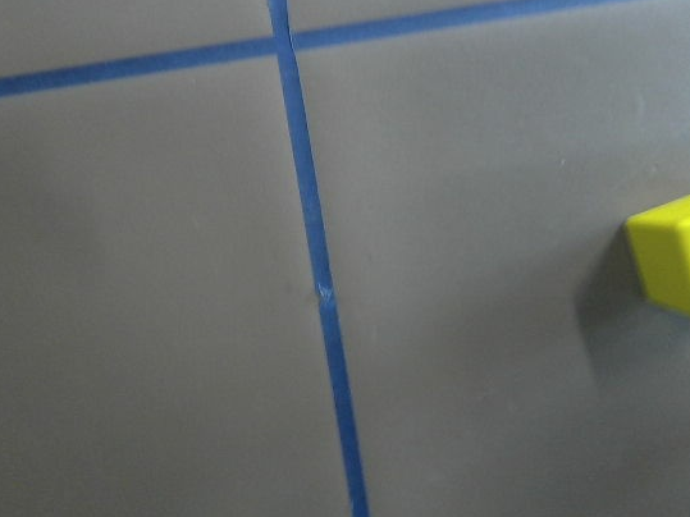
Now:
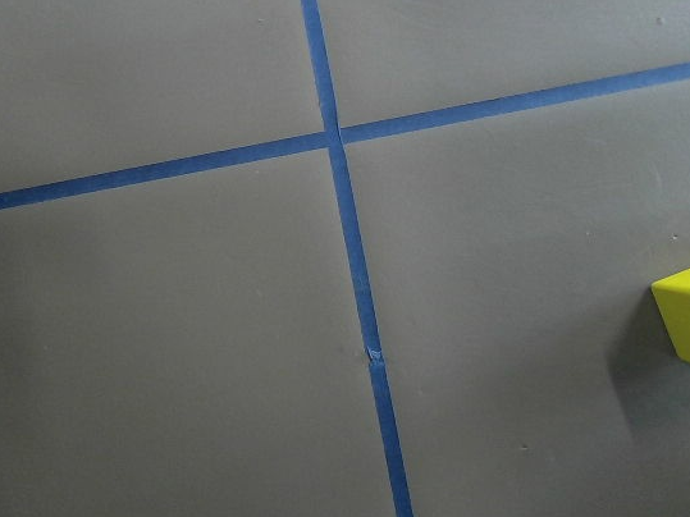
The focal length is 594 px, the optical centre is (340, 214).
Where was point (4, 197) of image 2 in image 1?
out of view
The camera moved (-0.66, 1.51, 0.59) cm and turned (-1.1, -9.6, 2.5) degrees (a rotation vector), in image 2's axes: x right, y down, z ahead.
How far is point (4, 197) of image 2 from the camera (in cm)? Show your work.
In image 1: out of view, so can't triangulate
Estimated depth ≈ 36.2 cm
